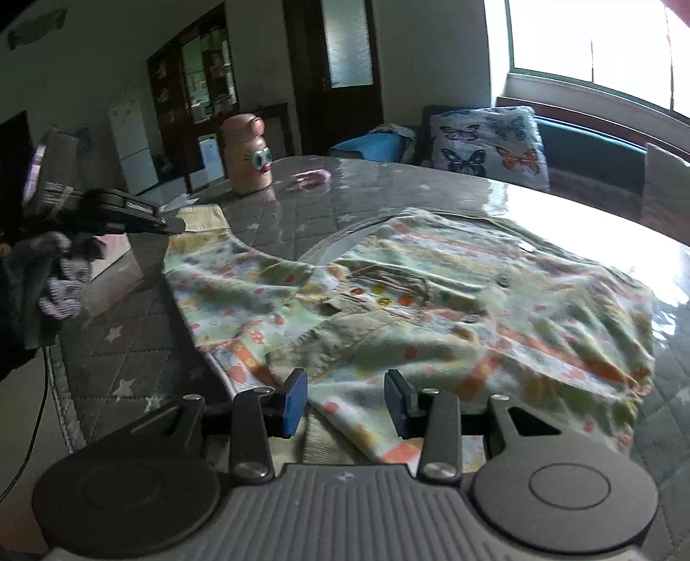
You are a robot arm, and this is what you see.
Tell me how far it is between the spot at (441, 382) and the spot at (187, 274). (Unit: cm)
About 29.8 centimetres apart.
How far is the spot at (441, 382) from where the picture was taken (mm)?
Roughly 183 millimetres from the viewpoint.
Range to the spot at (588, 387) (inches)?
About 6.7 inches.
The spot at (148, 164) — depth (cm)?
Maybe 360.4 centimetres.
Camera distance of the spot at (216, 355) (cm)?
22.1 centimetres.
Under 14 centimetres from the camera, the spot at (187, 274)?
no
